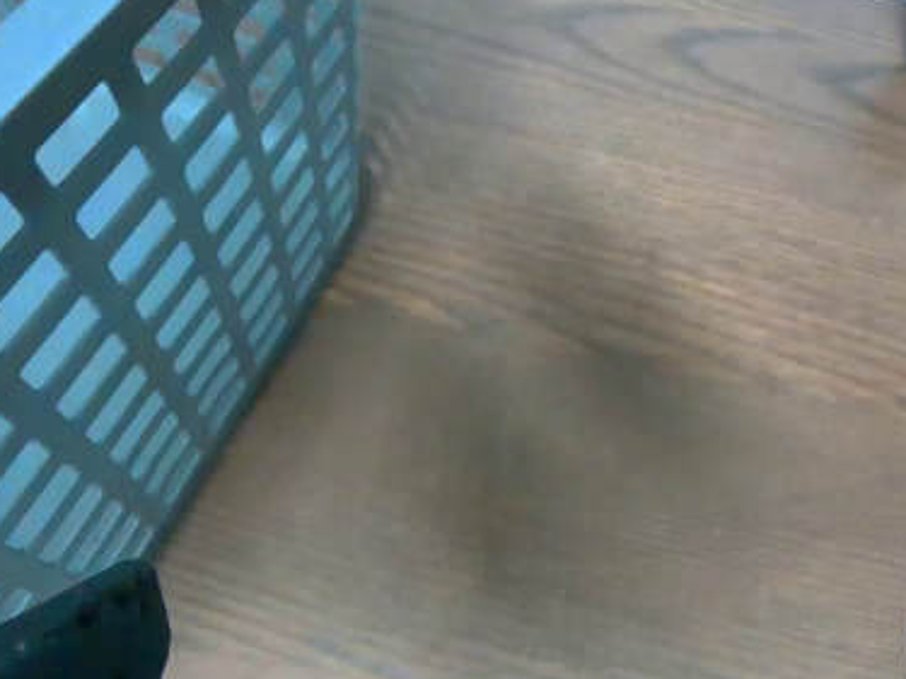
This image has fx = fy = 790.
> Side offset from my fingertips to the basket at (47, 279), in inches? No need to be exact. Just the number. Count left as positive.
+5
> If we only count the gripper's forward direction, how far is the basket at (47, 279) from the fingertips, in inches? No need to be exact. Just the number.
4
